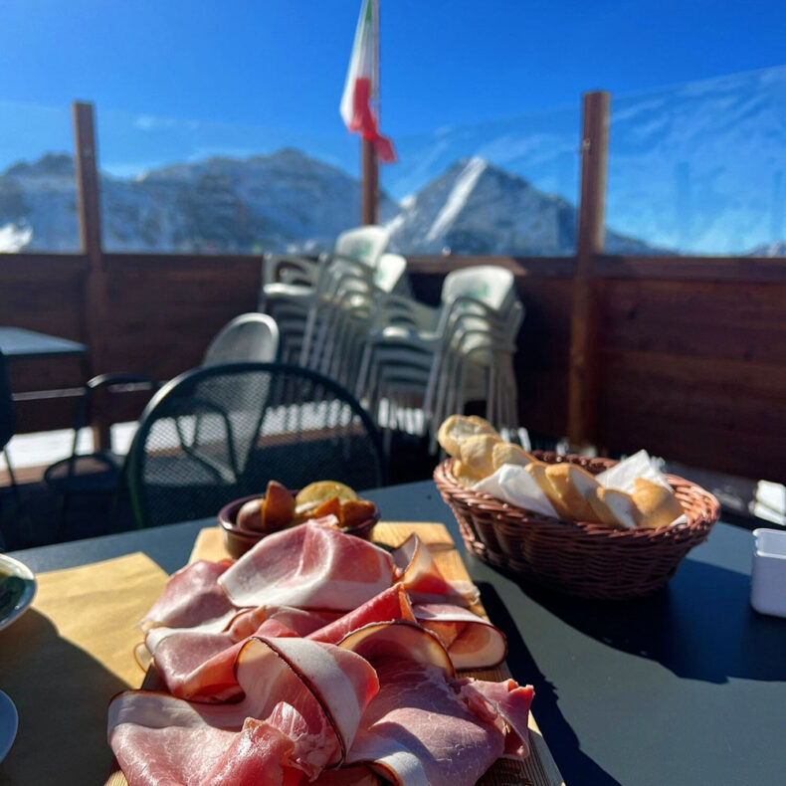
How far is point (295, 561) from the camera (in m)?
0.68
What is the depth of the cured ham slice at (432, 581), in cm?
72.3
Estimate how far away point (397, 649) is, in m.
0.54
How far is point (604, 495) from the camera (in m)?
0.82
